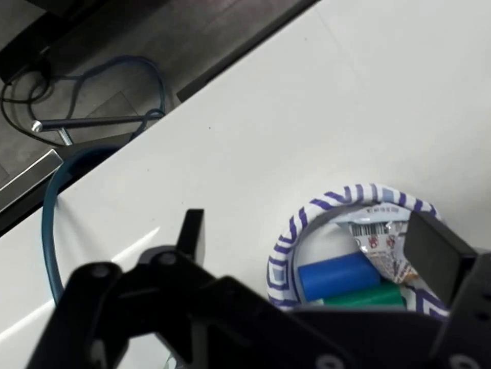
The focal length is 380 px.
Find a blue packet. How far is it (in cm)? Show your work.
Location: (338, 276)
Endpoints: (300, 285), (374, 267)
Apparent size = sqrt((374 - 300)**2 + (285 - 267)**2) = 76 px
Actual size ~ 6.0 cm
Depth = focal length * actual size / apparent size = 380 * 6.0 / 76 = 30.0 cm
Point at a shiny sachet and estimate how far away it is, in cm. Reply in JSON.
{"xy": [379, 245], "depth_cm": 28.5}
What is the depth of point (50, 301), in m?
0.341
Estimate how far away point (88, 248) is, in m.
0.329
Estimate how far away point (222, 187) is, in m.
0.317
